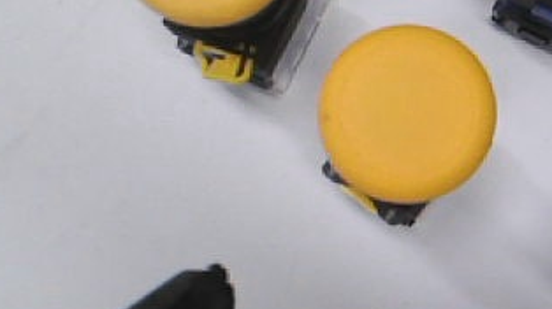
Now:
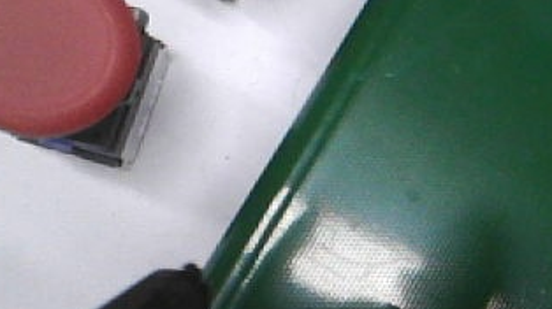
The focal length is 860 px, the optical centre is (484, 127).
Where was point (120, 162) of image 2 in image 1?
out of view
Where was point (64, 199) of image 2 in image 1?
[514, 80]
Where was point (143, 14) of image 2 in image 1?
out of view
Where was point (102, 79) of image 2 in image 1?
out of view
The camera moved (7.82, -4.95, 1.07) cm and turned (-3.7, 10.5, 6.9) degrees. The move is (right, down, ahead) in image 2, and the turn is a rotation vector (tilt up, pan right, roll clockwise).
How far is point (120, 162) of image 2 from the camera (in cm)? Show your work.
Match in image 1: out of view, so can't triangulate
Depth by eye ≈ 23.8 cm
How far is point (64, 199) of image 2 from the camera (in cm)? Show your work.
Match in image 1: (514, 80)
Lens distortion: small
Without the rotation = (514, 80) rotated by (3.7, -10.5, -6.9) degrees = (346, 29)
Disparity in x = 346 - 64 = 282 px
Pixels from centre = 346 - 484 = -138 px
Depth = (focal length · move right - pixels from centre · move ahead) / disparity = (860 · 7.82 - (-138) · 1.07) / 282 = (6725.2 - (-147.66)) / 282 = 6872.86 / 282 = 24.4 cm
